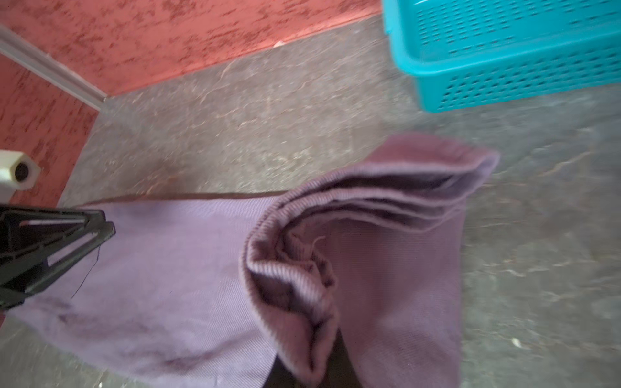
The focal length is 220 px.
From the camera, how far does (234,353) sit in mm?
261

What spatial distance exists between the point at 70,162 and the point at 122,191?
1.003ft

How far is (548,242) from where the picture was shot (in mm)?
203

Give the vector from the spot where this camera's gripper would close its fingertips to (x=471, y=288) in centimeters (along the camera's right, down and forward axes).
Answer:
(16.0, 3.8, 11.6)

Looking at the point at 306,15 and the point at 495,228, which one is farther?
the point at 306,15

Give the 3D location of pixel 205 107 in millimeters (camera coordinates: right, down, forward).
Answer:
(-211, -159, 453)

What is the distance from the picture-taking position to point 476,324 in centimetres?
20.1

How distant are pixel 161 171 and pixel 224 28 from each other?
0.974 feet

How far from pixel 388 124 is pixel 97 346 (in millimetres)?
536

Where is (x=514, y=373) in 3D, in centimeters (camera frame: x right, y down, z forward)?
(17.5, 14.4, 18.3)

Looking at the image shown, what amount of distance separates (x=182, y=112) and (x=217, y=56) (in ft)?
0.47

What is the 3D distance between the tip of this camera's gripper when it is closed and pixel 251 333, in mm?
214

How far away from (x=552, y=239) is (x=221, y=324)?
0.37 meters

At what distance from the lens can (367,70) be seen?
343mm

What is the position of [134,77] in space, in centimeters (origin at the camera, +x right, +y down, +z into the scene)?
(-46.1, -28.1, 58.2)

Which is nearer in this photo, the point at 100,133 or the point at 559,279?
the point at 559,279

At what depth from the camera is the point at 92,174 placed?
0.51 m

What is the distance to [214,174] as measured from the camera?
381 mm

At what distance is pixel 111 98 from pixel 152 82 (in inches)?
6.29

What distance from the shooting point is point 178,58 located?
0.52 metres

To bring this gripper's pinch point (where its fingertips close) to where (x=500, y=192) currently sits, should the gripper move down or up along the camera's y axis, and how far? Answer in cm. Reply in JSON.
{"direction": "up", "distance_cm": 4.8}

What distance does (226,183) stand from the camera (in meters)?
0.36

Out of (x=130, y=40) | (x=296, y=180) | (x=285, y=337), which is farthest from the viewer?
(x=130, y=40)

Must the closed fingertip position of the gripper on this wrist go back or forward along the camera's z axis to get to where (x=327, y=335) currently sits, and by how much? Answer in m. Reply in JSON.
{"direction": "back", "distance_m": 0.022}

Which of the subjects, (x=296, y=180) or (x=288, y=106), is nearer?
(x=296, y=180)

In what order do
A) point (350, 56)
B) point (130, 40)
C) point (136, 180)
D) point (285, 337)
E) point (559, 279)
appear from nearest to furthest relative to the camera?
1. point (285, 337)
2. point (559, 279)
3. point (350, 56)
4. point (136, 180)
5. point (130, 40)

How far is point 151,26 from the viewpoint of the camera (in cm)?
45.1
